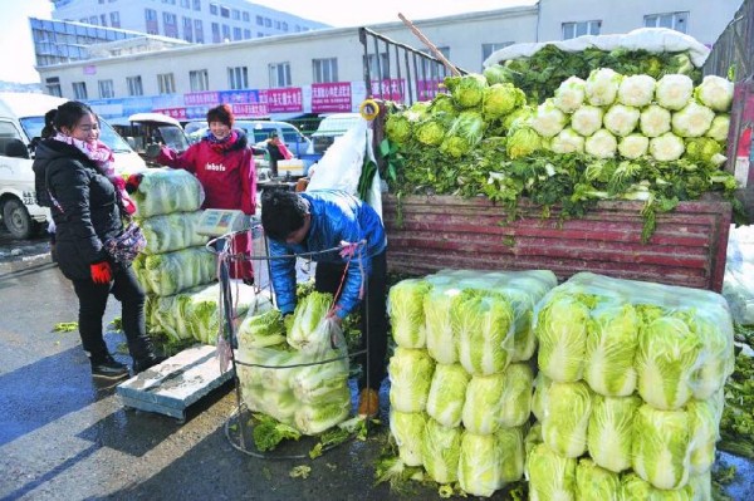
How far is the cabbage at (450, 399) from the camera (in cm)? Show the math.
Opposite edges: (455, 364), (444, 426)
Actual size ≈ 34.5 cm
Size in pixels = √((455 − 444)² + (426 − 364)²) = 63 px
Focal length ≈ 500 px
Distance = focal length × actual size / size in pixels = 500 × 34.5 / 63 = 273.8 cm
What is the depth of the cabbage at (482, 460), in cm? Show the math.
Opposite edges: (479, 434), (479, 496)
Actual size ≈ 33.1 cm
Size in pixels = 496 − 434 = 62 px
Distance = focal length × actual size / size in pixels = 500 × 33.1 / 62 = 266.9 cm
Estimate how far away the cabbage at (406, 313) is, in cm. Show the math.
Opposite edges: (410, 279), (404, 348)
Actual size ≈ 38.9 cm
Size in pixels = √((410 − 404)² + (348 − 279)²) = 69 px
Distance = focal length × actual size / size in pixels = 500 × 38.9 / 69 = 281.9 cm
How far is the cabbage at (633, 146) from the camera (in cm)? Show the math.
Opposite edges: (617, 146), (648, 146)
Actual size ≈ 26.5 cm
Size in pixels = 648 − 617 = 31 px
Distance = focal length × actual size / size in pixels = 500 × 26.5 / 31 = 427.4 cm
